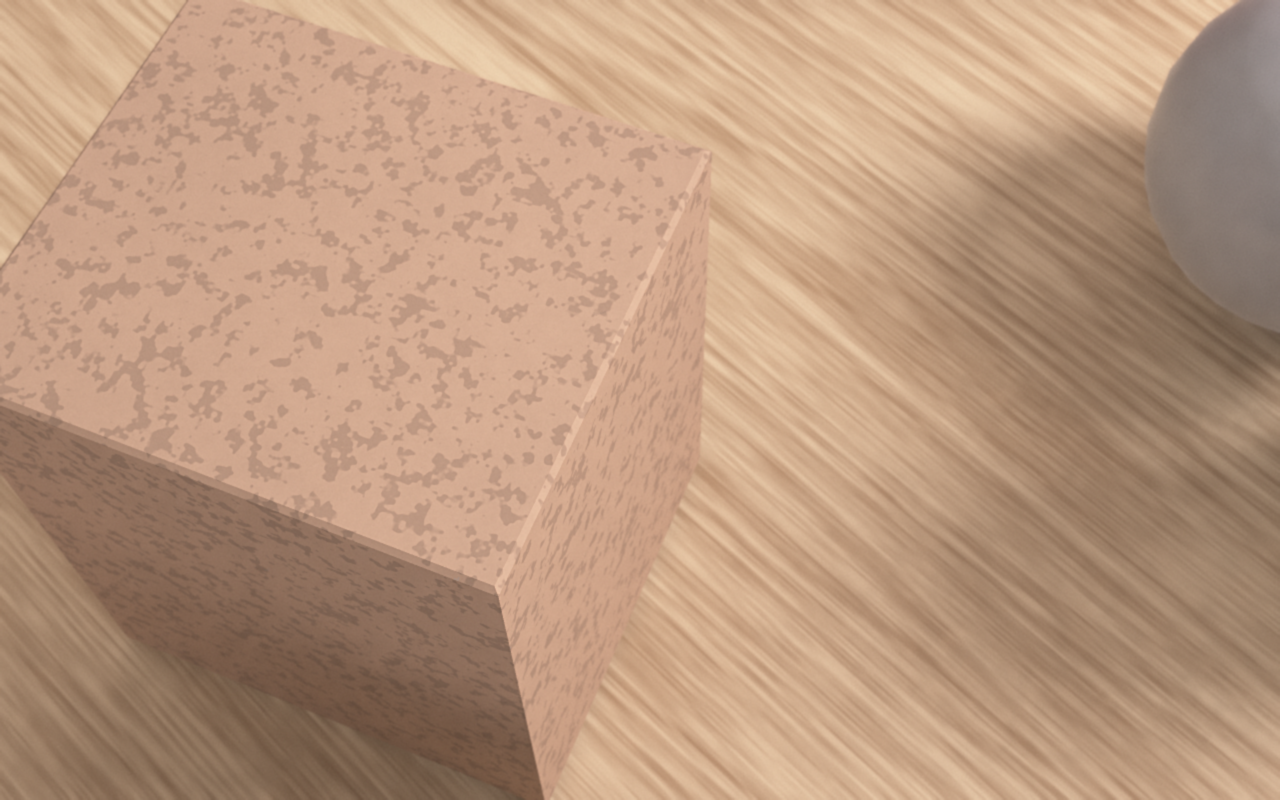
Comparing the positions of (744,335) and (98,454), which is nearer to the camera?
(98,454)

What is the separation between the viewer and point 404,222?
9.07 inches

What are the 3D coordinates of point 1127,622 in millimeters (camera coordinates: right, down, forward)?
(87, 40, 304)

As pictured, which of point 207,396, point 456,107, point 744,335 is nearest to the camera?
point 207,396

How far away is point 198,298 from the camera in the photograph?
22.5 cm

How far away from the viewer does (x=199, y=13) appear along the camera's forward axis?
24.9 cm

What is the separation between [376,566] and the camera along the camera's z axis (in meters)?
0.214

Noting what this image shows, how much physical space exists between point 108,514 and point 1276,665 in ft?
0.651

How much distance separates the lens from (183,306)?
225mm

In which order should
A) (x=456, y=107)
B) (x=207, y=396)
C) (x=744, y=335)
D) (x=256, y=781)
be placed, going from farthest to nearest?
1. (x=744, y=335)
2. (x=256, y=781)
3. (x=456, y=107)
4. (x=207, y=396)

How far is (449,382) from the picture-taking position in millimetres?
219

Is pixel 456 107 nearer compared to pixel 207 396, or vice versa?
pixel 207 396

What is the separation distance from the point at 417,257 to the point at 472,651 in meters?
0.053

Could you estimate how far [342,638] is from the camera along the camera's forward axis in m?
0.249

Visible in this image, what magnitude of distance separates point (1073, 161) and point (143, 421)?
0.211m

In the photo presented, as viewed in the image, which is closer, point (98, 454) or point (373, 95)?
point (98, 454)

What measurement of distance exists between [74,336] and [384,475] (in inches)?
1.84

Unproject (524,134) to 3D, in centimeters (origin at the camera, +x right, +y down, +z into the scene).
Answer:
(-1.6, -3.7, 23.7)

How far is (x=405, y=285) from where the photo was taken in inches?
8.88

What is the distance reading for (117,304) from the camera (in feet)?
0.738

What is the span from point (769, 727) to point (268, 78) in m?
0.138

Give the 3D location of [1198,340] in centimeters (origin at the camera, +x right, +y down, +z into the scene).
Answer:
(10.9, -1.2, 33.2)

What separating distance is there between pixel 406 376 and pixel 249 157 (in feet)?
0.139
